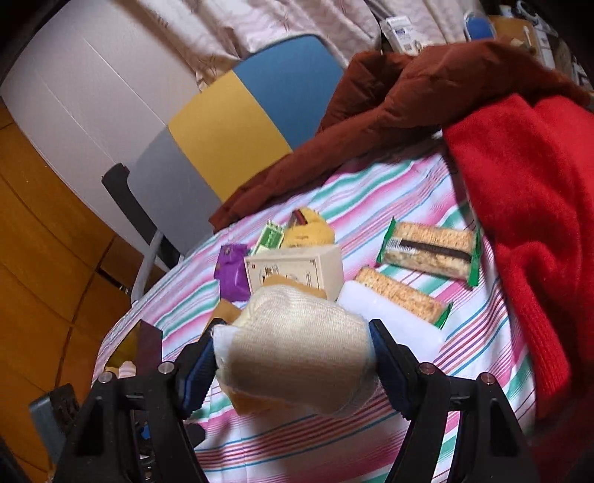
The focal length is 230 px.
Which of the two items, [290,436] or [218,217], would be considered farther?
[218,217]

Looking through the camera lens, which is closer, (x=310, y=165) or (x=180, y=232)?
(x=310, y=165)

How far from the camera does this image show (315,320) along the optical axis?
0.308 ft

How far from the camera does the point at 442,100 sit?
7.48 inches

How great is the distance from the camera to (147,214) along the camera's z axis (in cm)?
96.2

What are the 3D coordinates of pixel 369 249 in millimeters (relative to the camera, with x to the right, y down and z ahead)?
(86, -13, 256)

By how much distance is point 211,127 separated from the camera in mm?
772

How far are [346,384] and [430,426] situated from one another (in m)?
0.047

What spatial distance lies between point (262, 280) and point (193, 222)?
90.3 cm

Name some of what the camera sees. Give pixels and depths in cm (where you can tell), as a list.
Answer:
- cardboard box (297, 273): 20.9 cm
- striped bedsheet (483, 357)
- wrapped beige bread roll (297, 352): 8.6 cm

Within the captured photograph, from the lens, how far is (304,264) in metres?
0.203

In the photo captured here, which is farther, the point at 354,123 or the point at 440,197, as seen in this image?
the point at 354,123

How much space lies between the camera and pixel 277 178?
37.6cm

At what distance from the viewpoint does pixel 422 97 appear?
0.666ft

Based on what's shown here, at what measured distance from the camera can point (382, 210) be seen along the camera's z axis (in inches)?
11.01

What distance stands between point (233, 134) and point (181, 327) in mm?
760

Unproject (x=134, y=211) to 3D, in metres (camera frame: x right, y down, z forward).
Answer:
(-0.889, -0.270, 1.010)

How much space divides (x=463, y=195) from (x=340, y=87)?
31.1 cm
